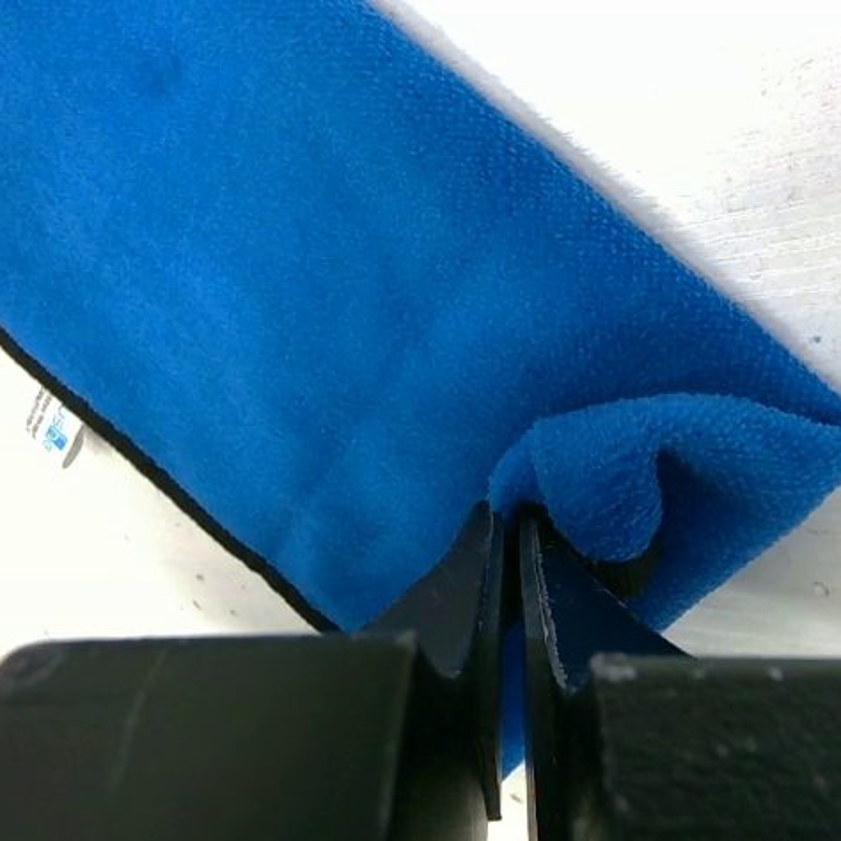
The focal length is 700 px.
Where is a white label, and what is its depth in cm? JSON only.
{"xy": [54, 426], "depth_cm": 22.6}
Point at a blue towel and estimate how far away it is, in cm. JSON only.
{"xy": [353, 314], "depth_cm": 14.7}
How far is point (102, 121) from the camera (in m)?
0.157
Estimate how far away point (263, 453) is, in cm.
17.8
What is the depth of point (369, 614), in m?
0.188
